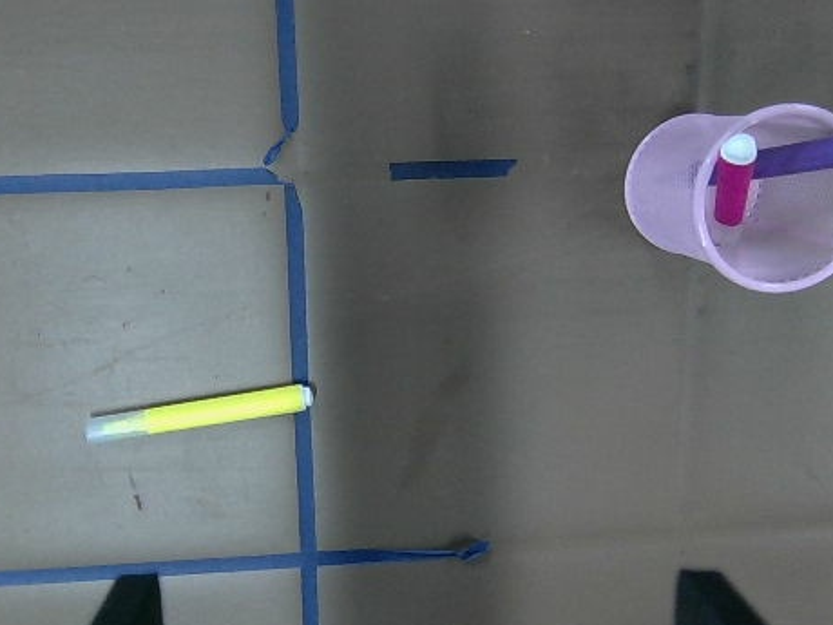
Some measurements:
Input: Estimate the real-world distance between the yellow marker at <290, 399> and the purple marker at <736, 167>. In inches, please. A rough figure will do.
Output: It comes to 11 inches.
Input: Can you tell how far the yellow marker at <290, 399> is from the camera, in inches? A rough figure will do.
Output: I'd say 20 inches.
